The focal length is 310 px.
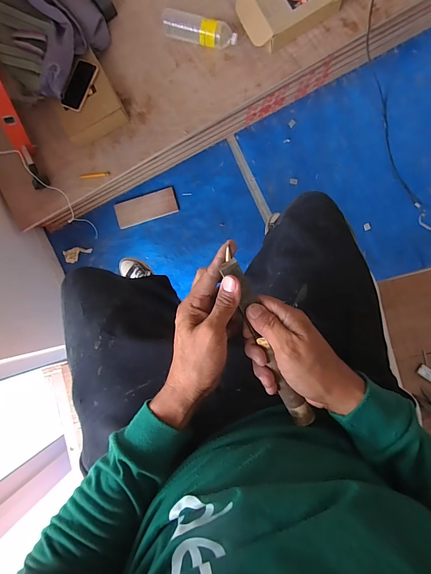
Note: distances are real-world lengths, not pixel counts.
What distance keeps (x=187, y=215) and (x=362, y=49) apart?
88.0cm

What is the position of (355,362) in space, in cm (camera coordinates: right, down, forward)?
(17.9, 9.6, 39.5)

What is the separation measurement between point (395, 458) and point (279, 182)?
1133 millimetres

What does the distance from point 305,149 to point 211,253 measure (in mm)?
558

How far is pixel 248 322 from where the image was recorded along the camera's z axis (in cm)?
34.9

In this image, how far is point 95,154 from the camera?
1.076 metres

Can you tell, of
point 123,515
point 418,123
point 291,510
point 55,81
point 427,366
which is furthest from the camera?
point 418,123

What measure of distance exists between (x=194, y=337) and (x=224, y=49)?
1.102m

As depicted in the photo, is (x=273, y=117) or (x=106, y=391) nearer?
(x=106, y=391)

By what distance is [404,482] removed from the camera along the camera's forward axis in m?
0.291

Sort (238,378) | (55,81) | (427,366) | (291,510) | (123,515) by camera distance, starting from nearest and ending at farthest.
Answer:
1. (291,510)
2. (123,515)
3. (238,378)
4. (427,366)
5. (55,81)

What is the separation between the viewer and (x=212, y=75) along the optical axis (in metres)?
1.048

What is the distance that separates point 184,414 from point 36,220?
3.585ft

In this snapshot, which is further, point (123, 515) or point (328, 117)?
point (328, 117)

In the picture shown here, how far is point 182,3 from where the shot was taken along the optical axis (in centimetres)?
103.5

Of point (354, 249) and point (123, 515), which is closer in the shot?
point (123, 515)

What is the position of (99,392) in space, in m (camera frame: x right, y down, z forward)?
(-0.168, 0.152, 0.448)

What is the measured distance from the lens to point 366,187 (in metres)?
1.198

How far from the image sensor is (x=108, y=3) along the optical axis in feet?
3.379

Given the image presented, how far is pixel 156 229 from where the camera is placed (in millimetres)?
1282

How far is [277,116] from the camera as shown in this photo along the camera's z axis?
1256 mm

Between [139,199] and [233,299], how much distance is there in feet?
3.471

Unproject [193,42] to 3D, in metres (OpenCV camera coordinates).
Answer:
(-0.075, -0.820, 1.042)
